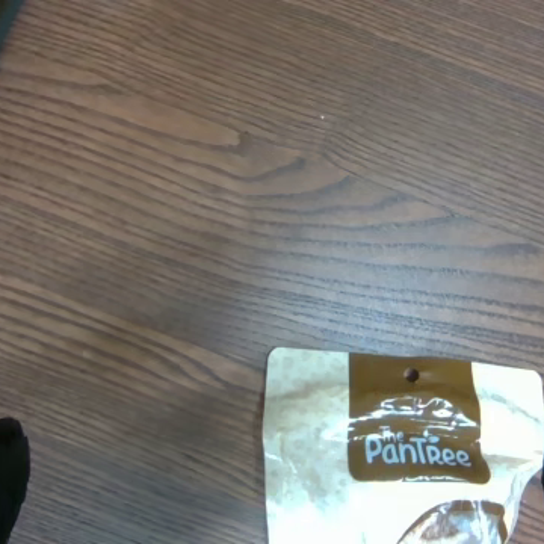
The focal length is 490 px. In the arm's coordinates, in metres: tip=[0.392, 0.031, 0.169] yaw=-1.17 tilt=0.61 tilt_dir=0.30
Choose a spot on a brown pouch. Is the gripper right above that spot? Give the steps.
Brown pouch: at (405, 438)
Going straight down, the gripper lands at: (252, 381)
Error right in the picture: about 0.077 m
Error up in the picture: about -0.027 m
Picture right, in the arm's axes = (cos(yaw), sin(yaw)) = (cos(-1.17), sin(-1.17)) = (0.390, -0.921)
Picture up, in the arm's axes = (-sin(yaw), cos(yaw)) = (0.921, 0.390)
Move = error right * picture right + error up * picture up = 0.077 * (0.390, -0.921) + (-0.027) * (0.921, 0.390) = (0.005, -0.081) m
New position = tip + move = (0.392, 0.031) + (0.005, -0.081) = (0.397, -0.050) m
Length of the move = sqrt(0.005^2 + (-0.081)^2) = 0.081 m
Lined up (within 0.02 m)? 0.081 >= 0.02, so no
